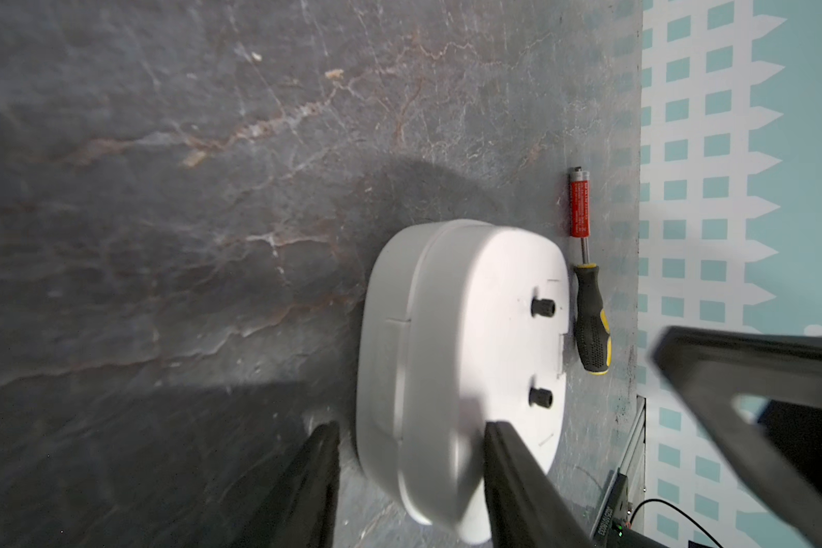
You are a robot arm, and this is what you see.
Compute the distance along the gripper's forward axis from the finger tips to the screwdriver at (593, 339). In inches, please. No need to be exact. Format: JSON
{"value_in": 6}
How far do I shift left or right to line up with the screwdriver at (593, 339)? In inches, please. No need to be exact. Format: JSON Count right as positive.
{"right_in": 6}
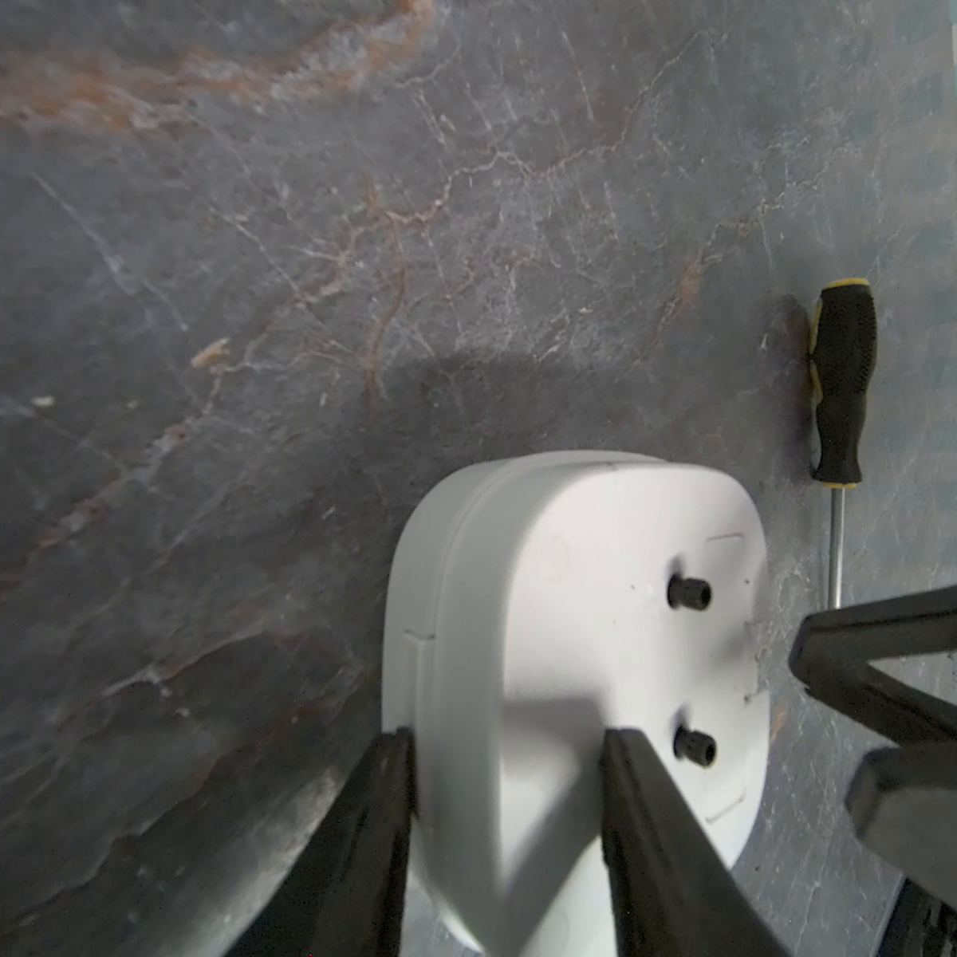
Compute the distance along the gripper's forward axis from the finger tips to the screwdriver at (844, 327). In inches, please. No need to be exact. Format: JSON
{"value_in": 6}
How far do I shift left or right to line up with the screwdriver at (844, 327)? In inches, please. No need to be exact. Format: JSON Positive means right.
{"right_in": 6}
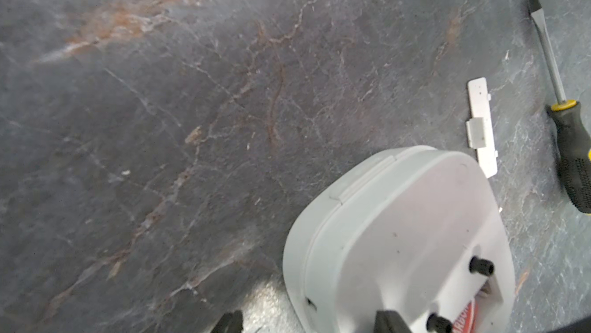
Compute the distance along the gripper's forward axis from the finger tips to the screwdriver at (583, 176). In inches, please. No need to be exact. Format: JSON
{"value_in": 5}
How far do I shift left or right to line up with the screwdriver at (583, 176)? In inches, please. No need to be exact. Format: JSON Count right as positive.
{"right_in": 8}
